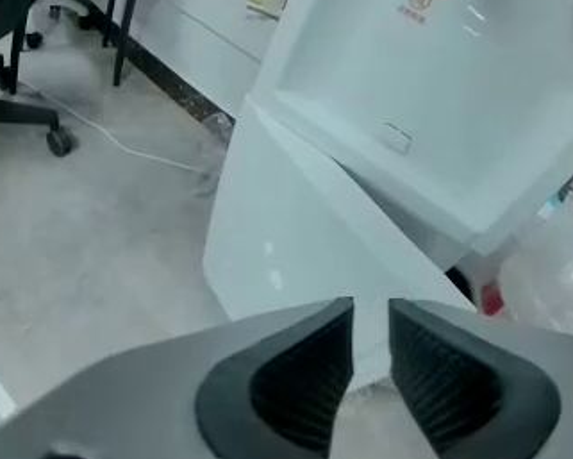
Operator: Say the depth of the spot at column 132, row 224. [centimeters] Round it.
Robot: 58 cm
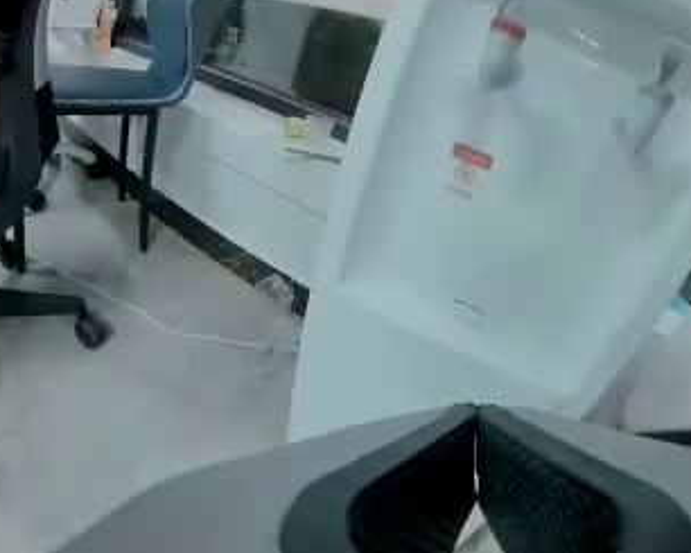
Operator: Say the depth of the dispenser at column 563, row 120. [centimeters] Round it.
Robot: 20 cm
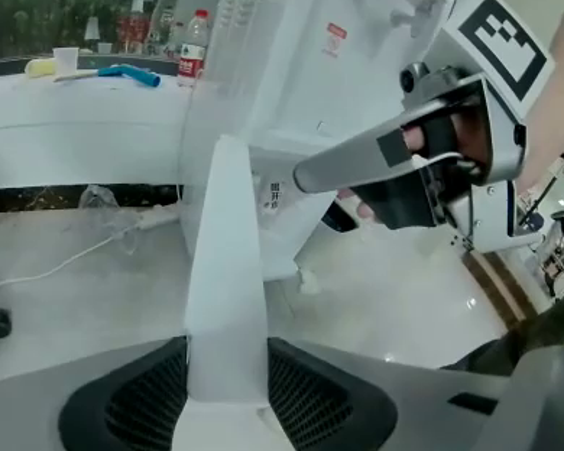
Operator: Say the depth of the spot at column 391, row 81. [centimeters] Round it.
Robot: 35 cm
